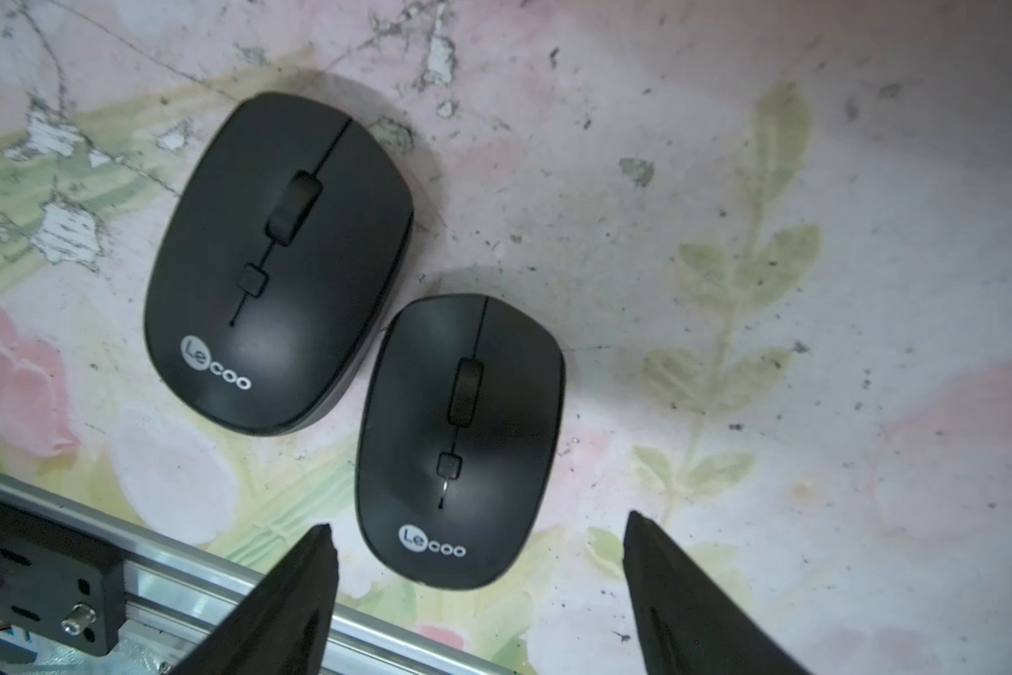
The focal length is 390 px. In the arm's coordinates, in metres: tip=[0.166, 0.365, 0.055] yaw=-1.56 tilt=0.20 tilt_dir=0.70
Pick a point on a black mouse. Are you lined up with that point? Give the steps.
Black mouse: at (283, 248)
Where the gripper would land: (487, 501)
Error right in the image ~ -0.052 m
Error up in the image ~ 0.065 m
Image right, in the arm's axes = (cos(yaw), sin(yaw)) = (cos(-1.56), sin(-1.56)) = (0.011, -1.000)
Image up, in the arm's axes = (-sin(yaw), cos(yaw)) = (1.000, 0.011)
Move = error right * image right + error up * image up = -0.052 * (0.011, -1.000) + 0.065 * (1.000, 0.011) = (0.064, 0.053) m
Target = tip + move = (0.166, 0.365) + (0.064, 0.053) = (0.230, 0.418) m
Length of the move = sqrt(0.064**2 + 0.053**2) = 0.083 m
Lined up (within 0.02 m)? 0.083 >= 0.02, so no
